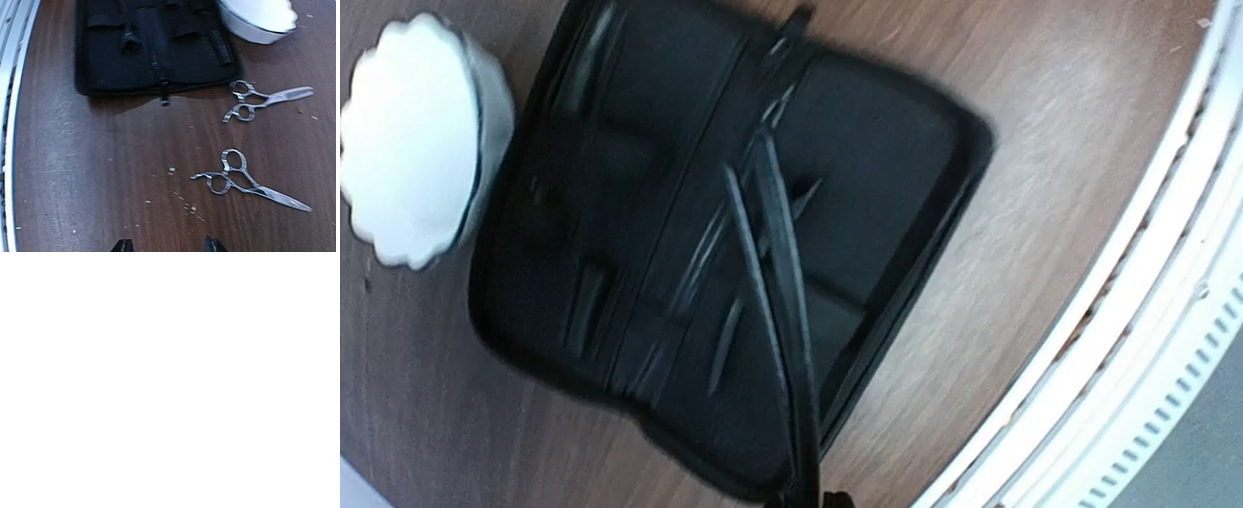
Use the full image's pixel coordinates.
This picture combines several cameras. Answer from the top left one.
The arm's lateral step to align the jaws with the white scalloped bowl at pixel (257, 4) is 16.0 cm to the right.
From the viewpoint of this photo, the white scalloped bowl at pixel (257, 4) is 34.8 cm away.
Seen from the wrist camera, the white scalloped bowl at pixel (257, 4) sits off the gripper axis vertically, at 14.3 cm up.
